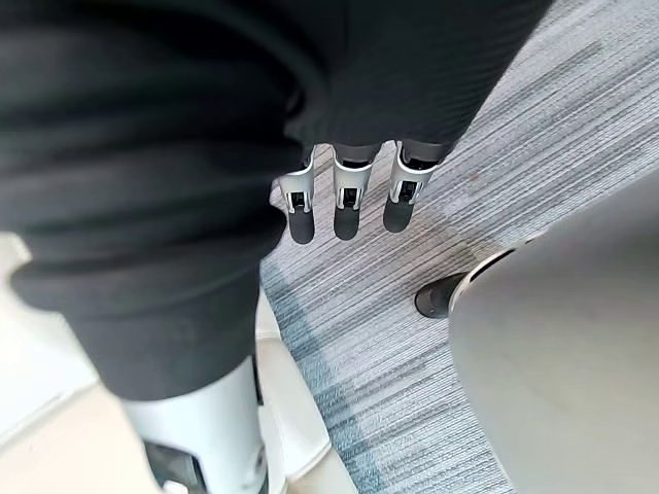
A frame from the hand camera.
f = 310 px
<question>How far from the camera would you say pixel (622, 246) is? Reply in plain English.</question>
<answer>Seen from the camera, pixel (622, 246) lies at a depth of 127 mm.</answer>
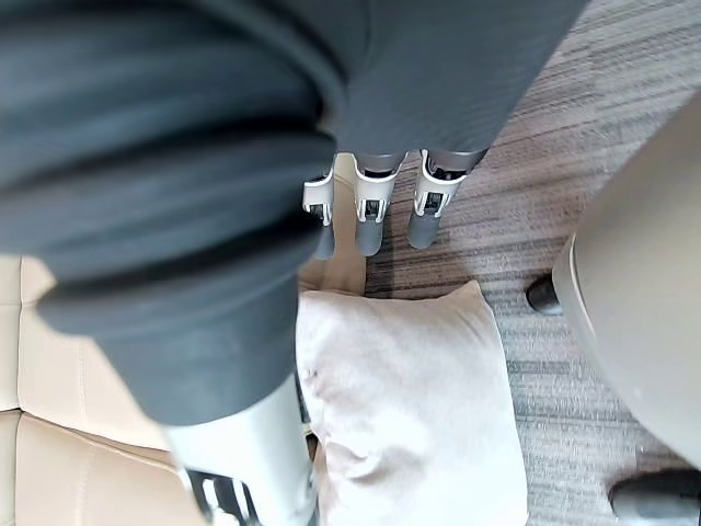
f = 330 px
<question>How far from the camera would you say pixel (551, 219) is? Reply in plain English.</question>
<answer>Seen from the camera, pixel (551, 219) lies at a depth of 535 mm.</answer>
